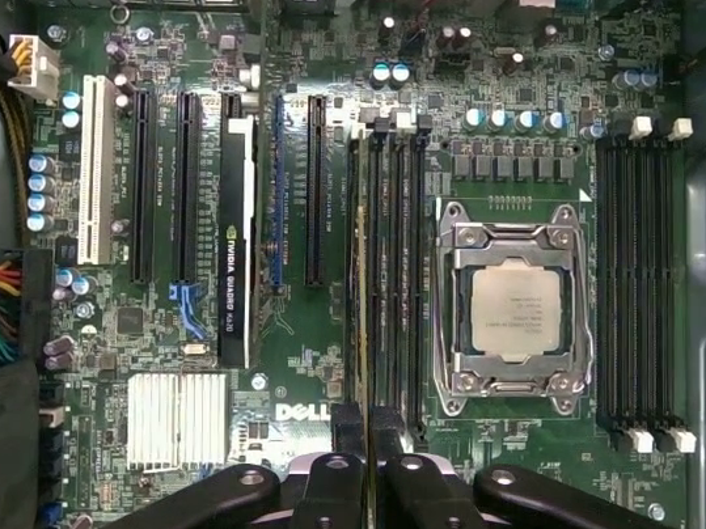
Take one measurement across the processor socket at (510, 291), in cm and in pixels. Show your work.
Physical span: about 8.2 cm
Endpoints: (510, 225), (512, 396)
Apparent span = sqrt((512 - 510)^2 + (396 - 225)^2) = 171 px
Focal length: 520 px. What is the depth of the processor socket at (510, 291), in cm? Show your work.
Depth = focal length * physical span / apparent span = 520 * 8.2 / 171 = 24.9 cm
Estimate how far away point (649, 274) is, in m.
0.252
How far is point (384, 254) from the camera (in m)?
0.249
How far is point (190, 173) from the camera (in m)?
0.243
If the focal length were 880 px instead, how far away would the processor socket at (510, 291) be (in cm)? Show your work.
Depth = focal length * physical span / apparent span = 880 * 8.2 / 171 = 42.2 cm
